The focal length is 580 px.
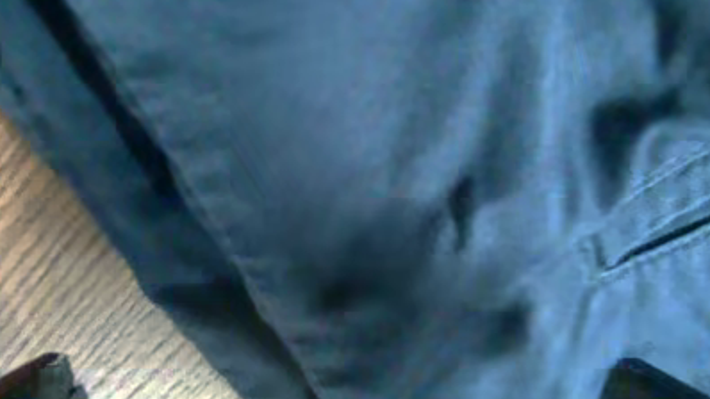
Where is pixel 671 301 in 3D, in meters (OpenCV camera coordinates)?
(0.077, 0.025, 0.143)

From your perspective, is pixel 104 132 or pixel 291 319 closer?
pixel 104 132

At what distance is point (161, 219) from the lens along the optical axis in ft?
0.354

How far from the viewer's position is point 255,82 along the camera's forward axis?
0.335ft

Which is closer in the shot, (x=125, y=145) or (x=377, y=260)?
(x=125, y=145)

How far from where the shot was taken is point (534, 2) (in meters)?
0.110

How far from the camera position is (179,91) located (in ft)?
0.328

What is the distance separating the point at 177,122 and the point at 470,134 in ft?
0.185

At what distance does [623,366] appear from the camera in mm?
92

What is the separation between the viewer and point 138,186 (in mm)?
104

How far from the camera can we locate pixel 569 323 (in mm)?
137

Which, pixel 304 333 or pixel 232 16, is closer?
pixel 232 16

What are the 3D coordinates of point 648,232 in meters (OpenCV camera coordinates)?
(0.067, 0.007, 0.134)

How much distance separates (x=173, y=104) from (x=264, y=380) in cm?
6.3

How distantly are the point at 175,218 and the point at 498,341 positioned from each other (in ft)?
0.253

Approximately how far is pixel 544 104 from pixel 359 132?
1.56 inches

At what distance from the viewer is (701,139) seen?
0.128m

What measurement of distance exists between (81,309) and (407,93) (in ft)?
0.244

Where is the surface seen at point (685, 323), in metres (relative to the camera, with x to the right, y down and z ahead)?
(0.082, 0.031, 0.147)

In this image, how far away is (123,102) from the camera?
0.098 metres
